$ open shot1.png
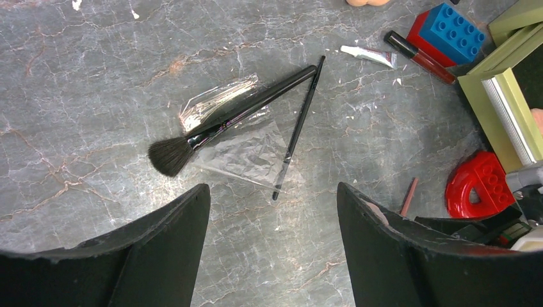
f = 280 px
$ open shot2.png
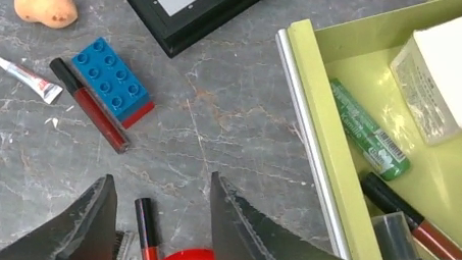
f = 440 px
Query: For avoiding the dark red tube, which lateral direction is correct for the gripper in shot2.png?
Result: right
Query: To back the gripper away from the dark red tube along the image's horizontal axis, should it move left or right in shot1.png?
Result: left
